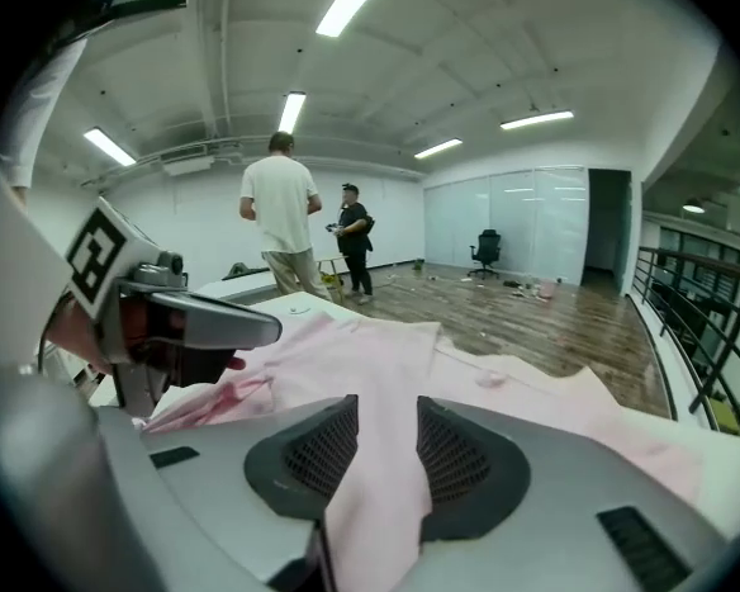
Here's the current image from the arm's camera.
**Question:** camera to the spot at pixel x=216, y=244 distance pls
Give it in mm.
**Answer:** Estimated at 3466 mm.

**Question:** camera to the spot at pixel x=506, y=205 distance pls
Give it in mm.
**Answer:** Estimated at 3431 mm.

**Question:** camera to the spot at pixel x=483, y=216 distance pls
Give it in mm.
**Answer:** Estimated at 3926 mm.

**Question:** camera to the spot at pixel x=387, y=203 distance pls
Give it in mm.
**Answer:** Estimated at 4946 mm.

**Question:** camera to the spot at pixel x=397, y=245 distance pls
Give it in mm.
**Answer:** Estimated at 5312 mm.

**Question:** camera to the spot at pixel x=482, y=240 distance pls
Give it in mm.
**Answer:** Estimated at 3447 mm.

